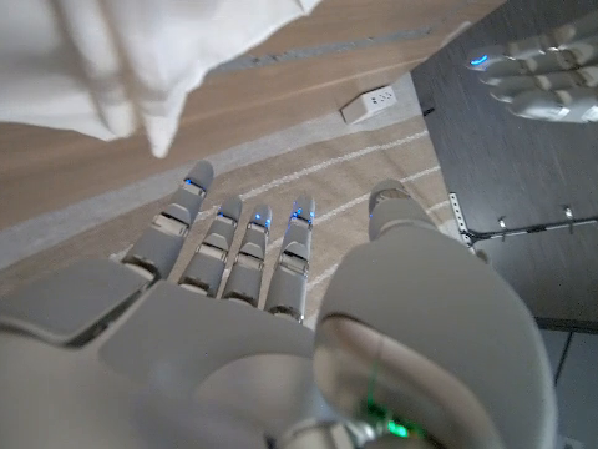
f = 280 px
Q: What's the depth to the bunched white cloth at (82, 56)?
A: 0.15 metres
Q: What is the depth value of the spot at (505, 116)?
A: 1.64 metres
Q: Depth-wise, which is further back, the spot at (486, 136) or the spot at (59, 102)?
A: the spot at (486, 136)
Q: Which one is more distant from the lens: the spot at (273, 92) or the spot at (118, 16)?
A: the spot at (273, 92)
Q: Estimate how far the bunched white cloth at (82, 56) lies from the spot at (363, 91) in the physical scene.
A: 0.65 metres
